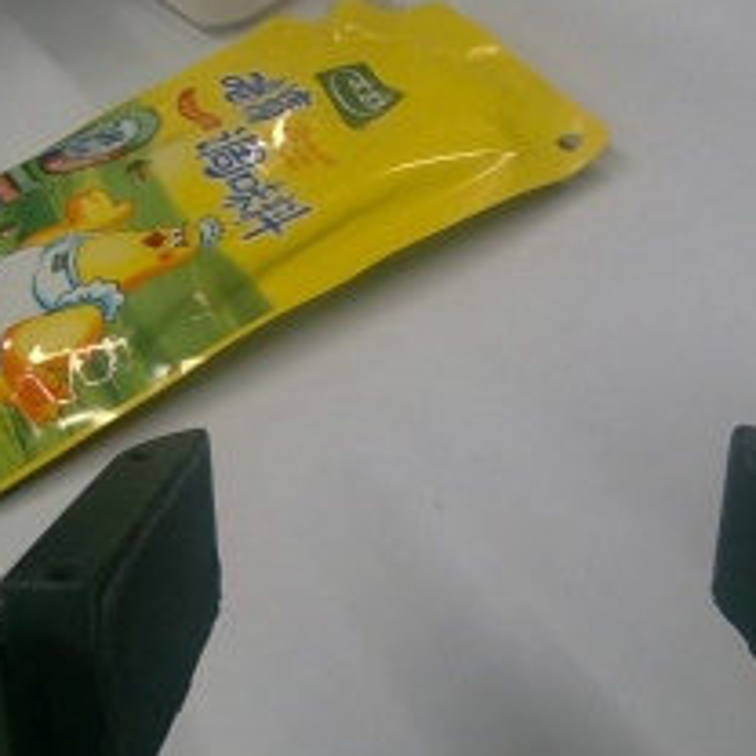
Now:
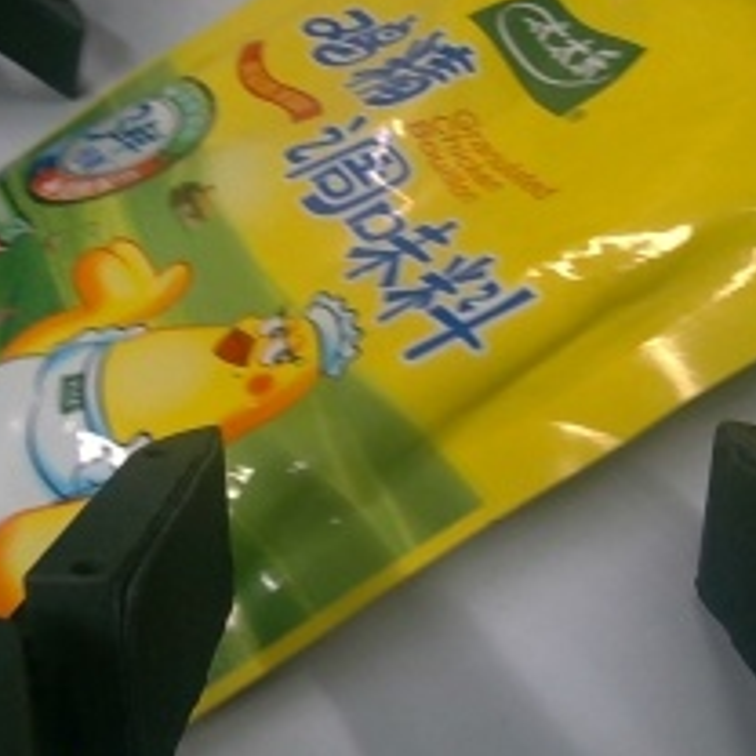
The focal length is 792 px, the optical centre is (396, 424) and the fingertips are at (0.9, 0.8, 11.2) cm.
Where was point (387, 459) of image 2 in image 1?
[227, 289]
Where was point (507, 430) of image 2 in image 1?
[291, 275]
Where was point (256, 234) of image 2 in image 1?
[174, 187]
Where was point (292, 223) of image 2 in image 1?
[195, 182]
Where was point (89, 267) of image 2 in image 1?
[74, 203]
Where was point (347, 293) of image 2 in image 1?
[220, 215]
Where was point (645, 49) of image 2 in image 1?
[405, 95]
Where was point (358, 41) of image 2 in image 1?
[252, 89]
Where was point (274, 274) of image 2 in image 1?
[182, 207]
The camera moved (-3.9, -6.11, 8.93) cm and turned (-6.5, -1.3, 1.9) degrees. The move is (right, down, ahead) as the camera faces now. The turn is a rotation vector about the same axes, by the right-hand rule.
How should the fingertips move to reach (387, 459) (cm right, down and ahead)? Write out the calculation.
In image 1: (227, 289)
Lens distortion: small
Without the rotation = (227, 289) rotated by (6.5, 1.3, -1.9) degrees = (236, 201)
Disparity in y = 201 - 459 = -258 px
Pixels from centre = 201 - 424 = -223 px
Depth = (focal length × move down - pixels from centre × move ahead) / disparity = (792 × (-6.11) - (-223) × 8.93) / (-258) = (-4839.12 - (-1991.39)) / (-258) = -2847.73 / (-258) = 11.0 cm
Right of the camera = (x - centre x) × depth / focal length = (387 - 396) × 11.0 / 792 = -0.1 cm
Down from the camera = (y - centre y) × depth / focal length = (459 - 424) × 11.0 / 792 = 0.5 cm
From the fingertips = (right, down, depth) - fingertips = (-0.1, 0.5, 11.0) - (0.9, 0.8, 11.2) = (-1.0, -0.3, -0.2) cm
Between the fingers? yes
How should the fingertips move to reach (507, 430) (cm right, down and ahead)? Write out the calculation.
In image 1: (291, 275)
Lens distortion: small
Without the rotation = (291, 275) rotated by (6.5, 1.3, -1.9) degrees = (300, 184)
Disparity in y = 184 - 430 = -246 px
Pixels from centre = 184 - 424 = -240 px
Depth = (focal length × move down - pixels from centre × move ahead) / disparity = (792 × (-6.11) - (-240) × 8.93) / (-246) = (-4839.12 - (-2143.2)) / (-246) = -2695.92 / (-246) = 11.0 cm
Right of the camera = (x - centre x) × depth / focal length = (507 - 396) × 11.0 / 792 = 1.5 cm
Down from the camera = (y - centre y) × depth / focal length = (430 - 424) × 11.0 / 792 = 0.1 cm
From the fingertips = (right, down, depth) - fingertips = (1.5, 0.1, 11.0) - (0.9, 0.8, 11.2) = (0.6, -0.7, -0.2) cm
Between the fingers? yes
